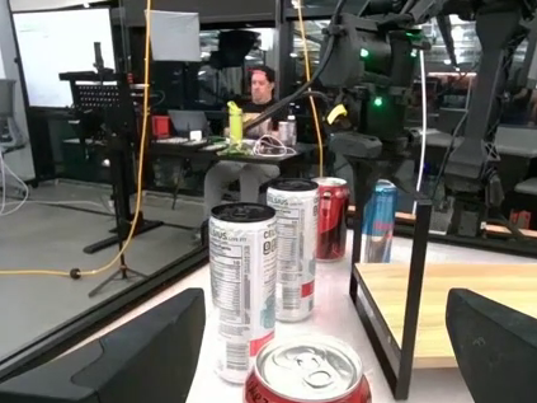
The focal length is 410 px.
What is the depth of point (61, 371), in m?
0.06
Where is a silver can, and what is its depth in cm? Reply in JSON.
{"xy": [291, 192], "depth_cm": 43.0}
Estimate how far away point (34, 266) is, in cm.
269.0
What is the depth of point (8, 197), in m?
4.15
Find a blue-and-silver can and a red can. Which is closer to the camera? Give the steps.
Blue-and-silver can: pixel (381, 205), depth ≈ 56.5 cm
Red can: pixel (309, 396), depth ≈ 20.7 cm
Depths: 20.7 < 56.5
Answer: red can
